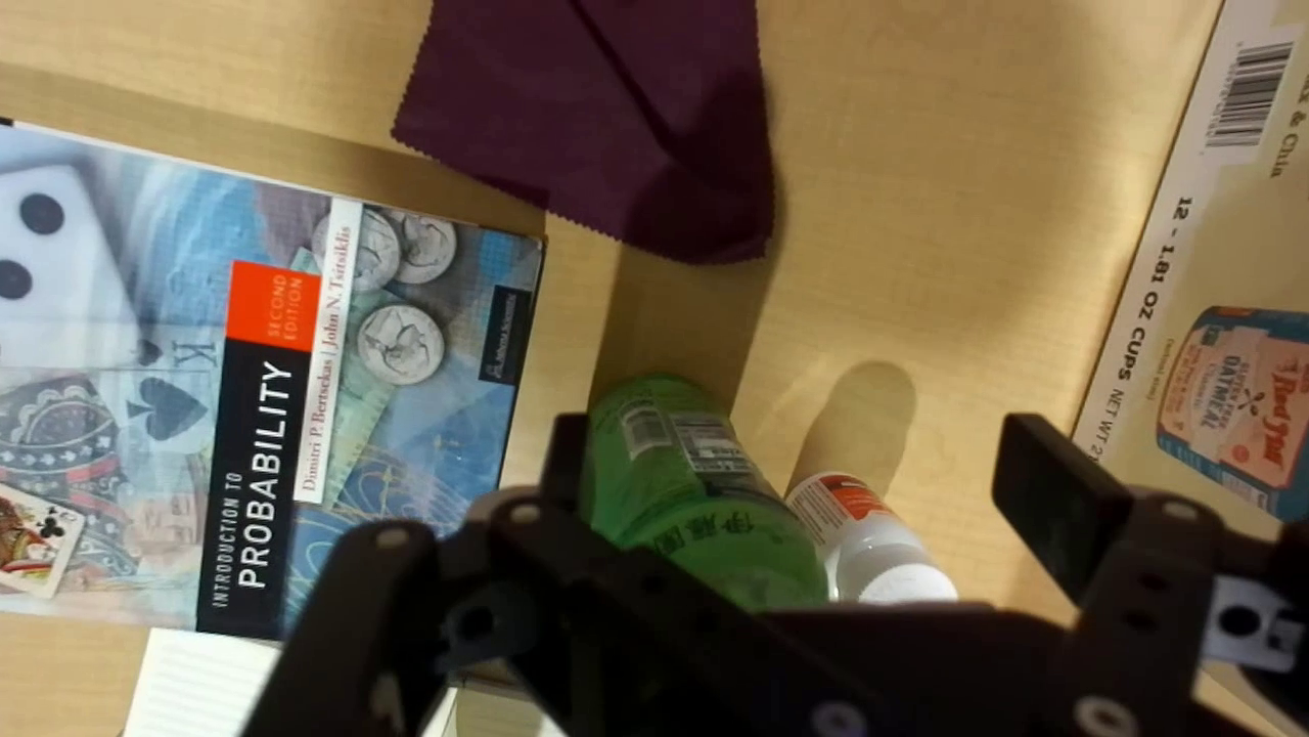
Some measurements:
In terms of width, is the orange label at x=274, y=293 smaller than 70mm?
yes
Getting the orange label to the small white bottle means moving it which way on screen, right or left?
right
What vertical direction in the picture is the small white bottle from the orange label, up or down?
down
